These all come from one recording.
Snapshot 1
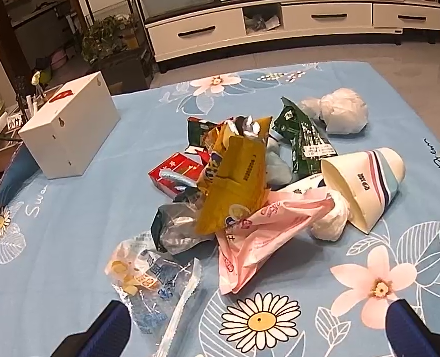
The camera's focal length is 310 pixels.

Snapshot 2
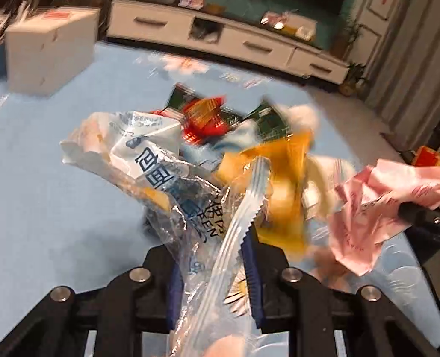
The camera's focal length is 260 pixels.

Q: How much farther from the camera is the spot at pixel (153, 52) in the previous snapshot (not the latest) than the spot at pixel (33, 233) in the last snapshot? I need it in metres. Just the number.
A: 1.697
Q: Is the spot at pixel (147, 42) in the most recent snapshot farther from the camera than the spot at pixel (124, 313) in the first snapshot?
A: Yes
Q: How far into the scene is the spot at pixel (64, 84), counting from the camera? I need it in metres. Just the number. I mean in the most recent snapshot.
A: 0.404
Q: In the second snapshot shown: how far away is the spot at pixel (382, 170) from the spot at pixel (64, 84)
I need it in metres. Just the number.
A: 0.506
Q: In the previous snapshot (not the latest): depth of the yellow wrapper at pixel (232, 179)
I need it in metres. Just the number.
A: 0.244
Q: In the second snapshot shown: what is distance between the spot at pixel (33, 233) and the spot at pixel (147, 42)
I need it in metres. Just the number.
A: 1.899
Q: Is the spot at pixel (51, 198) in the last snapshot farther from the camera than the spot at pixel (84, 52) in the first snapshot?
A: No
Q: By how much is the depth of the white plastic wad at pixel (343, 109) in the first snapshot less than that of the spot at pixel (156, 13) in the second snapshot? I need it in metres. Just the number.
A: 1.156
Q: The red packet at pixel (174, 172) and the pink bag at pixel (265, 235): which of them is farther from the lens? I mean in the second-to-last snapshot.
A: red packet
